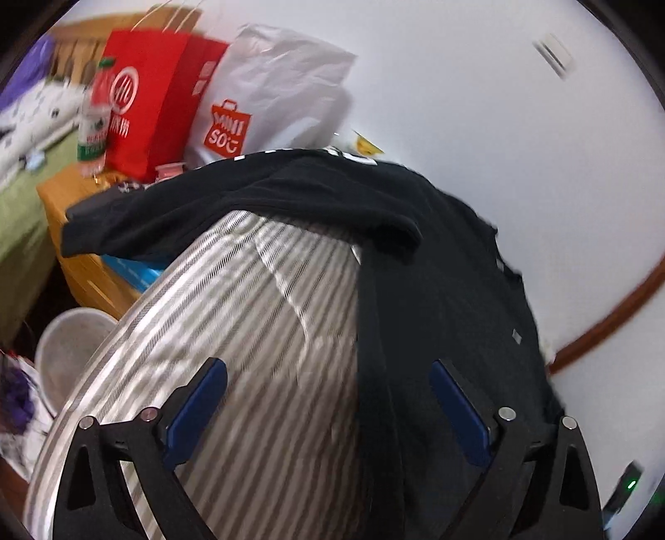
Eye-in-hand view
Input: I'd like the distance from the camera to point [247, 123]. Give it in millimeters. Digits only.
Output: 353
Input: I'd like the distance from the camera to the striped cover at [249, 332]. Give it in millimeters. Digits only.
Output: 137
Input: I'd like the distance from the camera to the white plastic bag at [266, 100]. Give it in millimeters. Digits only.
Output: 334
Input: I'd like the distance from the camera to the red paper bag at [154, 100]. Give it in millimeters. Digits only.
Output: 256
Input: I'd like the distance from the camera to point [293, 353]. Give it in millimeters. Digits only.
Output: 144
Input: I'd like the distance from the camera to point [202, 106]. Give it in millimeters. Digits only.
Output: 311
